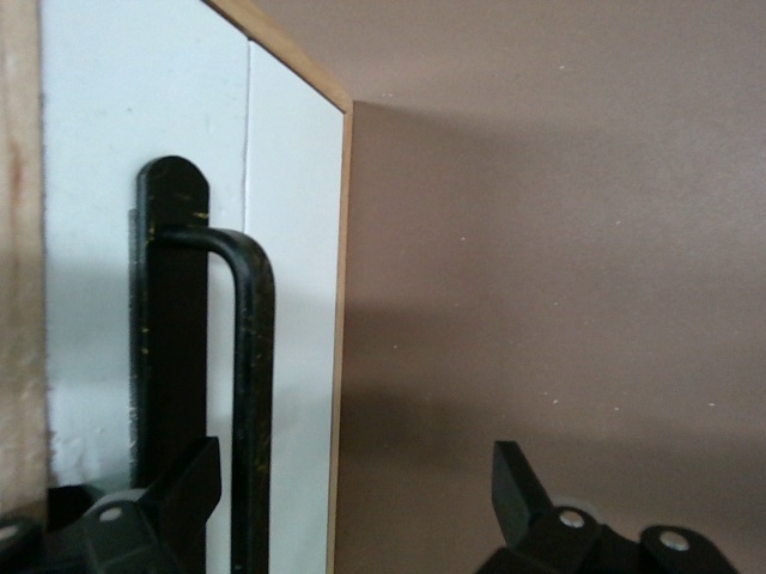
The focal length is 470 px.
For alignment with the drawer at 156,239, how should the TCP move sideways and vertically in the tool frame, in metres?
0.056 meters to the left / 0.080 meters up
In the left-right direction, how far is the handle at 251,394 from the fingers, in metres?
0.028 meters to the left
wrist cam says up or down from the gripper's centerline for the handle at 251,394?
Up
